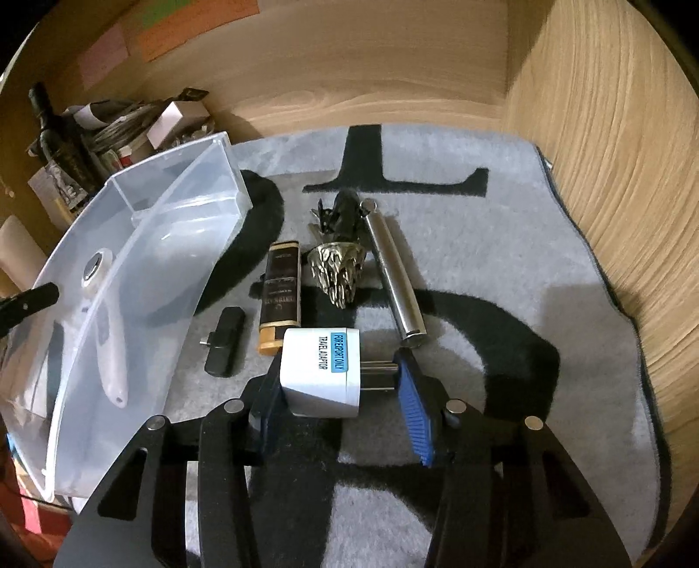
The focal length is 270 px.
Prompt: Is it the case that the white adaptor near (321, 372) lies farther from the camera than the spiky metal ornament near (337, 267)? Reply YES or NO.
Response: NO

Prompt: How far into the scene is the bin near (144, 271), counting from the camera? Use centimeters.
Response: Somewhere near 11.5 centimeters.

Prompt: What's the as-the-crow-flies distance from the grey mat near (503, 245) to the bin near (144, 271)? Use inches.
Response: 8.9 inches or so.

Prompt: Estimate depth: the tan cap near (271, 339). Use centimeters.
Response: It's roughly 13.6 centimeters from the lens.

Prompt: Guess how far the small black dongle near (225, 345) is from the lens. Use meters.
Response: 0.144 meters.

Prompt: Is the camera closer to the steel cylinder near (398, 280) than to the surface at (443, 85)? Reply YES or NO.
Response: YES

